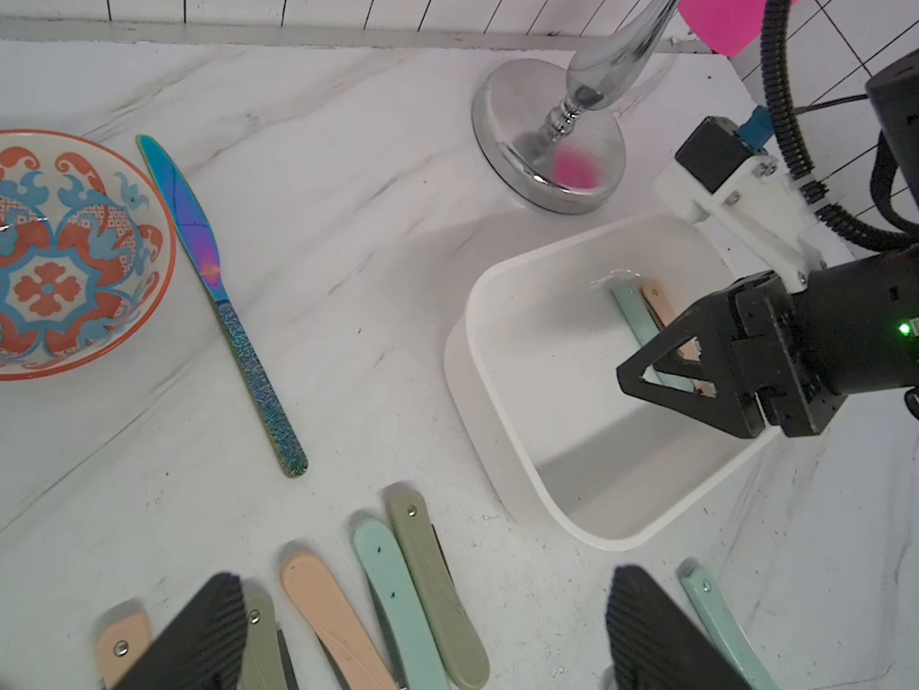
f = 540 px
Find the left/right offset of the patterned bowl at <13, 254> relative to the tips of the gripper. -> left by 20.7 centimeters
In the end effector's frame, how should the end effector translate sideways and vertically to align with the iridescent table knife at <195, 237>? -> left by 13.0 centimeters, down by 3.8 centimeters
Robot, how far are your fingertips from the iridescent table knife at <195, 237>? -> 28.2 centimeters
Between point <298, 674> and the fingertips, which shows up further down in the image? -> point <298, 674>
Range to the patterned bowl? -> 28.4 centimeters
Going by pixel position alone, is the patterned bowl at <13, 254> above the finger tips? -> yes
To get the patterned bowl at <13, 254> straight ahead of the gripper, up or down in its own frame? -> down
